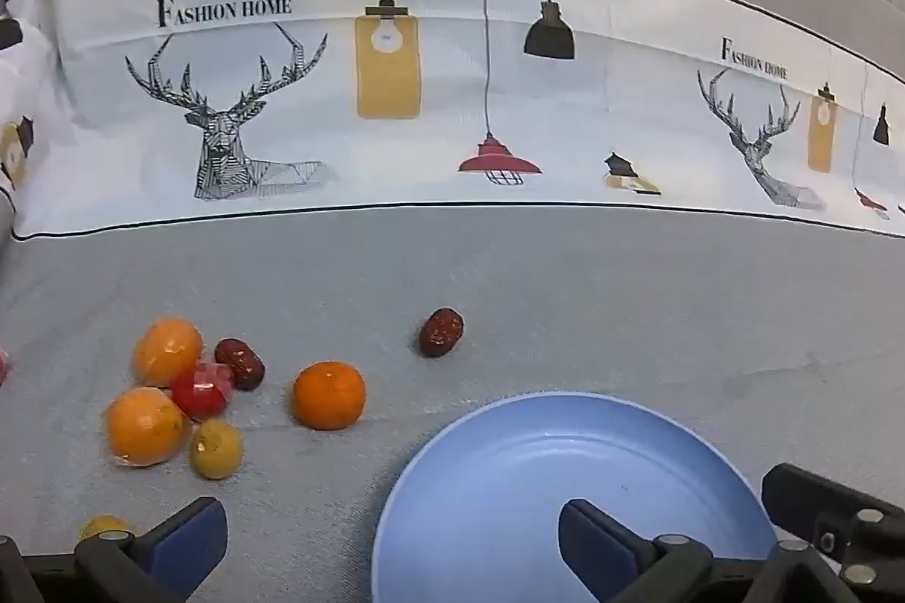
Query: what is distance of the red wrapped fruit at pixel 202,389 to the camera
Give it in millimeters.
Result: Approx. 275 mm
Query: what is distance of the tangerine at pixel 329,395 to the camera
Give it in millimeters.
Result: Approx. 280 mm
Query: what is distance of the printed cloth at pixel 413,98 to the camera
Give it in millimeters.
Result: Approx. 488 mm
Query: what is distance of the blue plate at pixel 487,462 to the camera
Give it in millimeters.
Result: Approx. 271 mm
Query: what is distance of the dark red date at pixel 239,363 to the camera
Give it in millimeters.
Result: Approx. 298 mm
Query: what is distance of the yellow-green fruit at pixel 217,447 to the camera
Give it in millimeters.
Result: Approx. 255 mm
